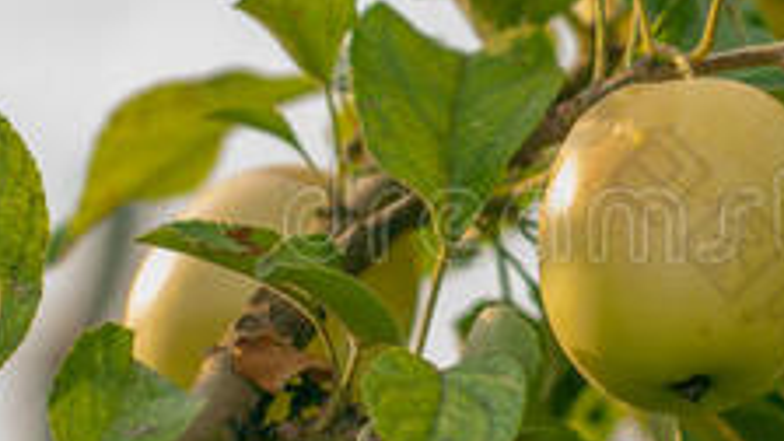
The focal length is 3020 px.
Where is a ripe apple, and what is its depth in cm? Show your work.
Pixel: (684, 243)
Endpoints: (666, 411), (701, 82)
Apparent span = √((701 − 666)² + (411 − 82)²) = 331 px
Actual span ≈ 7.0 cm
Distance from the camera = focal length × actual span ÷ apparent span = 3020 × 7.0 ÷ 331 = 63.9 cm
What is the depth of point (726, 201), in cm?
63.3
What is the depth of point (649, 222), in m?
0.633
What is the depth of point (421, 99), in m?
0.668
